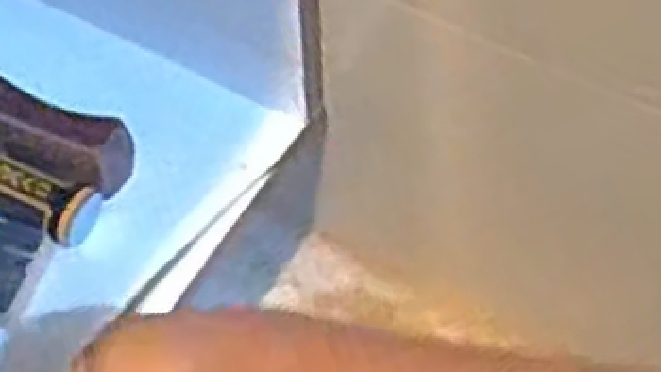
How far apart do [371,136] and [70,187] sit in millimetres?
202

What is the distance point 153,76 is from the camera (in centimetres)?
81.1

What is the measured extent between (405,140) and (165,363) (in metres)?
0.340

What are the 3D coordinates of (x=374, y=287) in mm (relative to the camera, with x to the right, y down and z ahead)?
(32, 74, 920)

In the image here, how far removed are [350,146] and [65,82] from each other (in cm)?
19.3

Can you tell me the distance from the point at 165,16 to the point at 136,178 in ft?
0.356

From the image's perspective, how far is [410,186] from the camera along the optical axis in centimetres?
84.1

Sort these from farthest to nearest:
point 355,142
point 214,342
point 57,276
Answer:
point 355,142 > point 57,276 > point 214,342

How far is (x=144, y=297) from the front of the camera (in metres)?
0.741

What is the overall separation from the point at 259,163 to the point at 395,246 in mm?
155

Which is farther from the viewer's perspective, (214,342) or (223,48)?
(223,48)

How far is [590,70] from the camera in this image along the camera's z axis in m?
0.670

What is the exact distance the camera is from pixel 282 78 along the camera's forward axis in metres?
0.768

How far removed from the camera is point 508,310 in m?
0.901

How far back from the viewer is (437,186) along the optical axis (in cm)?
83.1

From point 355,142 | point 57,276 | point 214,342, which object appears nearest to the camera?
point 214,342

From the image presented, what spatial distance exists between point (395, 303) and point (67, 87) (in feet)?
0.941

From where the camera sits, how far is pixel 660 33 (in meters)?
0.632

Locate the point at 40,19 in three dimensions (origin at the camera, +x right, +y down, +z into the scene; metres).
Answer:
(-0.200, -0.115, 0.859)

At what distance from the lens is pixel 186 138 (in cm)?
78.6

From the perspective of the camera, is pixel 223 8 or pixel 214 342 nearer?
pixel 214 342

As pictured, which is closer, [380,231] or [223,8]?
[223,8]

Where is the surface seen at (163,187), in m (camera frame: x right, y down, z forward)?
(-0.103, 0.001, 0.772)
